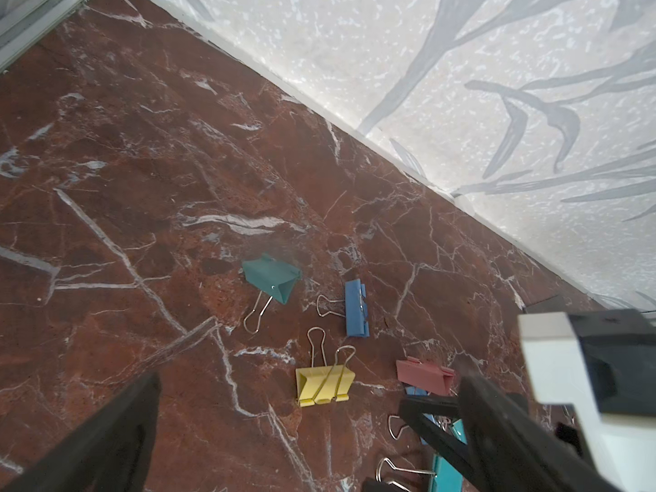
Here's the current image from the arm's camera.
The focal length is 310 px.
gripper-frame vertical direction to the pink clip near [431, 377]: Down
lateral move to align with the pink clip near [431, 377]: Right 11.9 cm
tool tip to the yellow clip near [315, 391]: 18.5 cm
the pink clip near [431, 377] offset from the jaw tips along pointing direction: 13.4 cm
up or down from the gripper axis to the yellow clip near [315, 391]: Down
